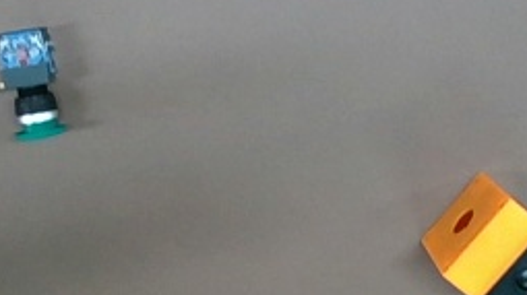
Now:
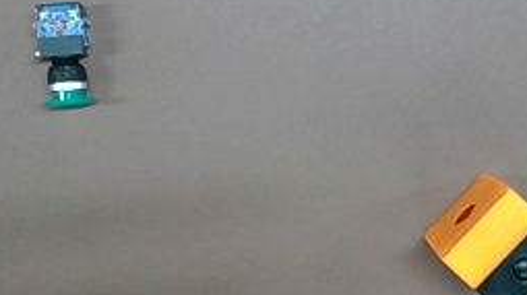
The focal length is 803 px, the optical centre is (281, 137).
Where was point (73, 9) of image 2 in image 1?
[35, 35]
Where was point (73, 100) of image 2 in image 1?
[43, 131]
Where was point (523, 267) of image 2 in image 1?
out of view
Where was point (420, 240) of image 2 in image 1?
[417, 244]
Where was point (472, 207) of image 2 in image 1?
[470, 214]
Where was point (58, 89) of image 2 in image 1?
[27, 122]
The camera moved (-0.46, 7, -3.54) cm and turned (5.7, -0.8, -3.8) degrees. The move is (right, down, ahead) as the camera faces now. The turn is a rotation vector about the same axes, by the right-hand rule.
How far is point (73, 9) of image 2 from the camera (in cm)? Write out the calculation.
Same point in image 1: (35, 35)
Lens distortion: small
Without the rotation = (35, 35) rotated by (-5.7, 0.8, 3.8) degrees = (54, 100)
Shift in y = 100 - 9 = 91 px
Pixels from centre = 100 - 137 = -37 px
Depth = (focal length * move down - pixels from centre * move ahead) / shift = (803 * 7 - (-37) * (-3.54)) / 91 = (5621 - 130.98) / 91 = 5490.02 / 91 = 60.3 cm
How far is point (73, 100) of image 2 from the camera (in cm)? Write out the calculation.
Same point in image 1: (43, 131)
Lens distortion: small
Without the rotation = (43, 131) rotated by (-5.7, 0.8, 3.8) degrees = (53, 195)
Shift in y = 195 - 100 = 95 px
Pixels from centre = 195 - 137 = 58 px
Depth = (focal length * move down - pixels from centre * move ahead) / shift = (803 * 7 - 58 * (-3.54)) / 95 = (5621 - (-205.32)) / 95 = 5826.32 / 95 = 61.3 cm
